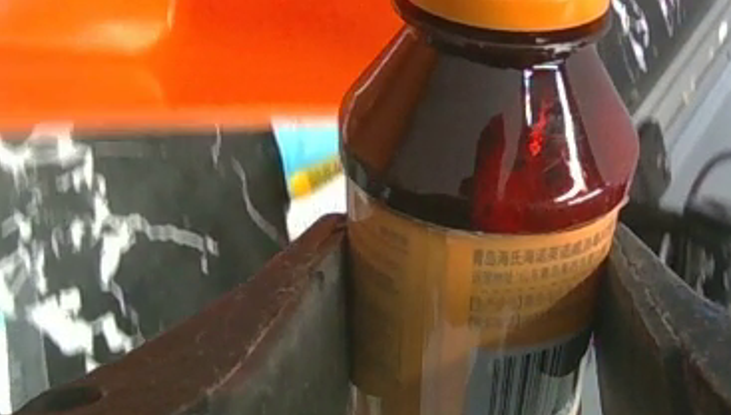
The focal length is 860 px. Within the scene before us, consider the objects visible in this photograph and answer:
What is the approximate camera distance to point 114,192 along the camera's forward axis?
0.342 metres

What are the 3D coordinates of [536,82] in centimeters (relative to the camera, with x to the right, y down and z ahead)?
(2.2, -1.6, 10.5)

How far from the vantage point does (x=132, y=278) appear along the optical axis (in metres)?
0.356

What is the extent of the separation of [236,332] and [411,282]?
1.21 inches

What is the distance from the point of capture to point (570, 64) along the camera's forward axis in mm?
107

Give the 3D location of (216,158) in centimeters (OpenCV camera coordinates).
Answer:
(-6.1, -2.1, 37.2)

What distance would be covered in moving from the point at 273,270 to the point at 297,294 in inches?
0.44

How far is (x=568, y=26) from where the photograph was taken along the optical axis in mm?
102

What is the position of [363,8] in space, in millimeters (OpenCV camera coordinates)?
(0, -69, 300)

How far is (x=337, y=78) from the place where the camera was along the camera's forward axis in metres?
0.272

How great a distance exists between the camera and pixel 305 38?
1.005 ft

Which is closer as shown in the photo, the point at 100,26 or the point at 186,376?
the point at 186,376

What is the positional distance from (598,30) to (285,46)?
0.690ft

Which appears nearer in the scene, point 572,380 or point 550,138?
point 550,138

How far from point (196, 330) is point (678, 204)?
0.677 metres

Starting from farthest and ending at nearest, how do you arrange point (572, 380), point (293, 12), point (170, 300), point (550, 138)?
point (170, 300), point (293, 12), point (572, 380), point (550, 138)

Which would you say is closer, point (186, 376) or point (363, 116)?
point (186, 376)

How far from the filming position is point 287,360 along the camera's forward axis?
0.318 feet

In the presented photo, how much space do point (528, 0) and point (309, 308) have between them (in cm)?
4.5

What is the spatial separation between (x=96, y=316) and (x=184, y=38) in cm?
11.0

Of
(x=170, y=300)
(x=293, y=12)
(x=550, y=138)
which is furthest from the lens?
(x=170, y=300)

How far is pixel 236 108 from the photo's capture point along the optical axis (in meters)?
0.214

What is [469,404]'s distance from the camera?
0.126 metres
